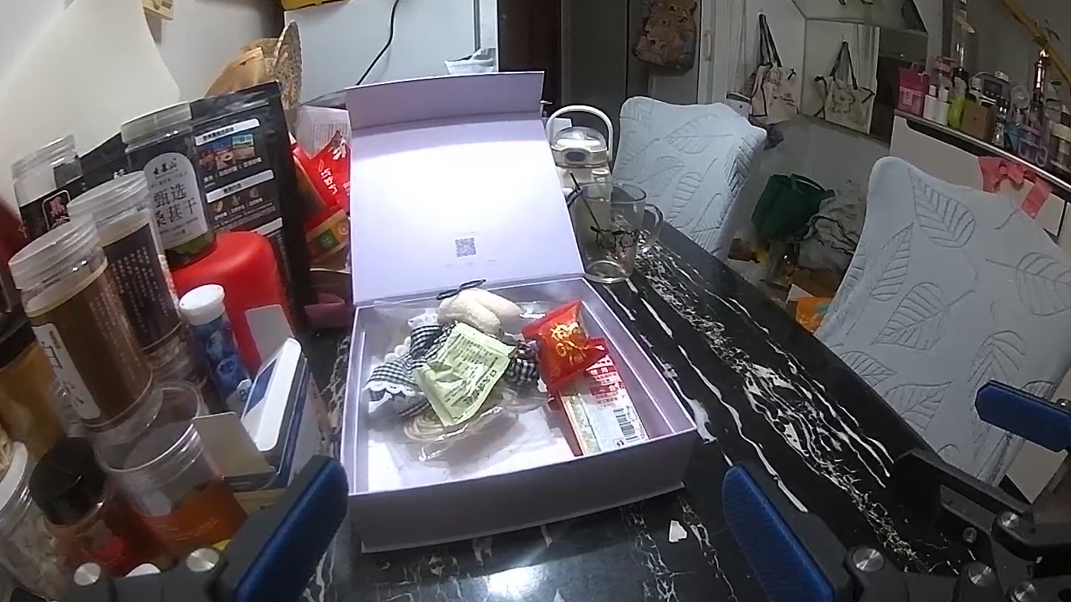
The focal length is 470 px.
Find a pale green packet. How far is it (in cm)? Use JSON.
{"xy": [462, 373], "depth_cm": 34.0}
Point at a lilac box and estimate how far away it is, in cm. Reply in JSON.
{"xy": [454, 179], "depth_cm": 47.1}
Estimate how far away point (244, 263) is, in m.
0.294
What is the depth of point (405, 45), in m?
0.921
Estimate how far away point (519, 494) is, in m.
0.265
